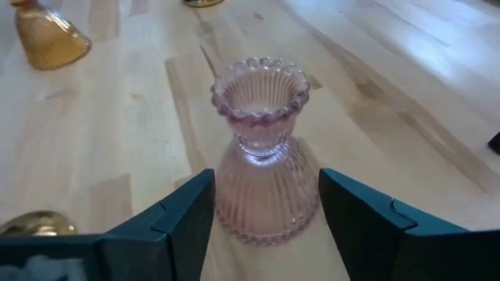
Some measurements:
The gold candlestick @ (56, 44) sits 30 centimetres from the gripper's fingertips.
